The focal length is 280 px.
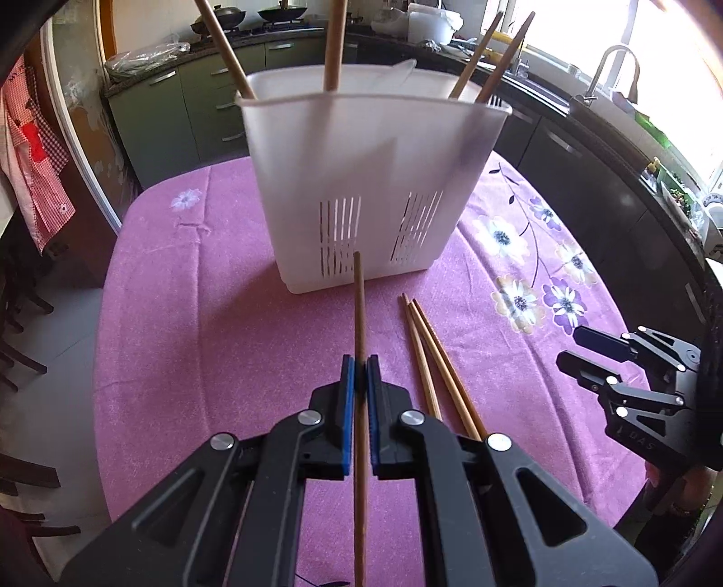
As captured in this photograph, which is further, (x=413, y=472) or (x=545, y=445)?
(x=545, y=445)

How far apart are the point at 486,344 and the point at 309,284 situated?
0.502 feet

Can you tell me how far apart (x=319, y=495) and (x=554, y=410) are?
0.661 ft

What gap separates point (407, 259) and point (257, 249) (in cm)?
13.6

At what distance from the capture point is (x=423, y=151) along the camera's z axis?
0.127 metres

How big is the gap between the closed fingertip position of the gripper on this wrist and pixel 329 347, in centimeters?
7.4

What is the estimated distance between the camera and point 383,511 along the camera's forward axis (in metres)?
0.143

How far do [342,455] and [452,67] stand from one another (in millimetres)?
1112

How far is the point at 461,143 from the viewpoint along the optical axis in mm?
127

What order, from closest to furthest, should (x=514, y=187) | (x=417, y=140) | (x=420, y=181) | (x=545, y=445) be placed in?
(x=417, y=140)
(x=420, y=181)
(x=545, y=445)
(x=514, y=187)

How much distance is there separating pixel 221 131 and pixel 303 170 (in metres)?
1.633

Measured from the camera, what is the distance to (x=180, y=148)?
1183mm

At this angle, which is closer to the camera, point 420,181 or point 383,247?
point 420,181

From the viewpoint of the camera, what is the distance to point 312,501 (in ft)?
0.471

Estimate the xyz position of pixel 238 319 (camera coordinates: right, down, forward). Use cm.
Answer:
(-9.5, 1.9, 20.6)

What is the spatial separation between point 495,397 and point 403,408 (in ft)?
0.456

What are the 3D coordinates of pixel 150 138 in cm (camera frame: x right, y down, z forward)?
(-112.5, -85.6, 100.4)

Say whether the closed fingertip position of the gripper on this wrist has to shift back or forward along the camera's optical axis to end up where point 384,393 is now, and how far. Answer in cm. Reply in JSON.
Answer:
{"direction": "back", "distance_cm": 3.1}

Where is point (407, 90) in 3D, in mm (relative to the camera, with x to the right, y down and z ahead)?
(31, -129, 138)

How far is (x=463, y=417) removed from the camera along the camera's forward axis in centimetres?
17.6

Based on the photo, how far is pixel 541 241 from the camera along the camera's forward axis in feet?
0.947

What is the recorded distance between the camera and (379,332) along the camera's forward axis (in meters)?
0.211

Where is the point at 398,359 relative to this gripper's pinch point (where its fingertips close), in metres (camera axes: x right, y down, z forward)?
(0.030, 0.012, 0.071)

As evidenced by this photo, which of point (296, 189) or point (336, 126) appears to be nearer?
point (336, 126)

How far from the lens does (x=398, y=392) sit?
0.330 ft

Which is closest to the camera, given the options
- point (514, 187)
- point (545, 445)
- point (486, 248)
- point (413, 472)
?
point (413, 472)

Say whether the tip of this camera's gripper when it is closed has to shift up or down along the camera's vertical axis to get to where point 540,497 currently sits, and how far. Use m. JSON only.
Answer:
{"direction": "down", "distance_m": 0.017}
